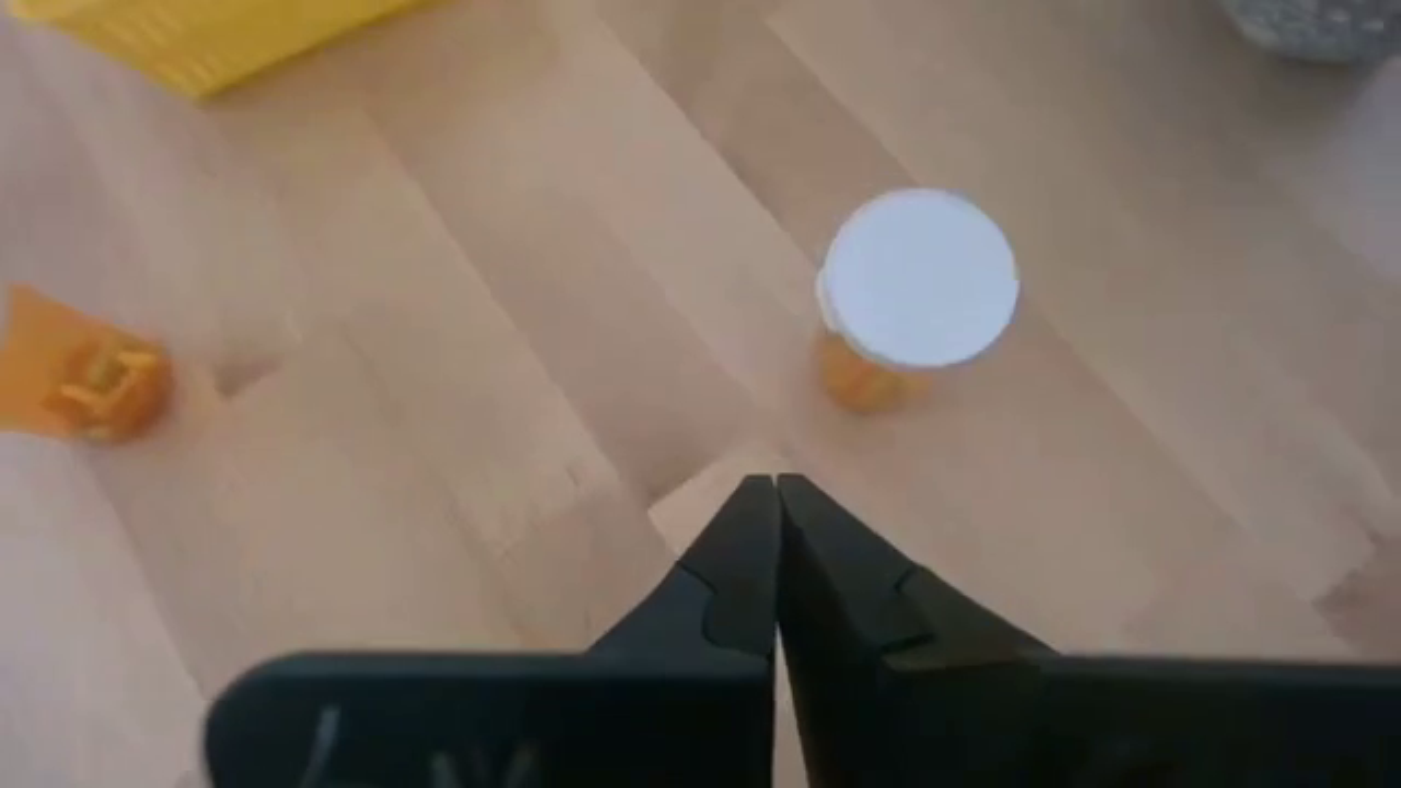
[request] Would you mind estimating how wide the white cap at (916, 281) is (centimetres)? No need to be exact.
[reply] approximately 4 centimetres
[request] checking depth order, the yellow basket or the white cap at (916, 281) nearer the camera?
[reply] the white cap
